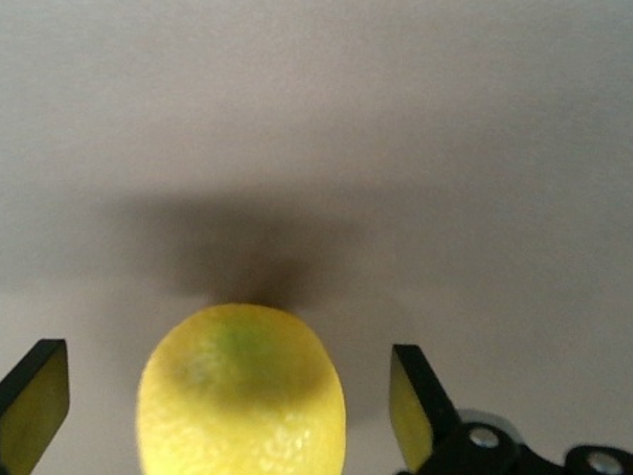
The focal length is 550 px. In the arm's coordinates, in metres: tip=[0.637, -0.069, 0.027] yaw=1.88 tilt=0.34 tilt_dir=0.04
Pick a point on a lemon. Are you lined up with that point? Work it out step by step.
Lemon: pixel (241, 403)
Going straight down, the gripper lands at: (230, 371)
Gap right in the image ≈ 0.006 m
Gap up in the image ≈ 0.013 m (measured in the arm's xy plane; from this camera angle, the point appears below the landing spot)
Image right, in the arm's axes = (cos(yaw), sin(yaw)) = (cos(1.88), sin(1.88)) = (-0.304, 0.953)
Image up, in the arm's axes = (-sin(yaw), cos(yaw)) = (-0.953, -0.304)
Move = gap right × image right + gap up × image up = 0.006 × (-0.304, 0.953) + 0.013 × (-0.953, -0.304) = (-0.014, 0.002) m
New position = tip + move = (0.637, -0.069) + (-0.014, 0.002) = (0.623, -0.067) m
Distance to move = √((-0.014)² + 0.002²) = 0.014 m
Lined up (within 0.02 m)? 0.014 < 0.02, so yes
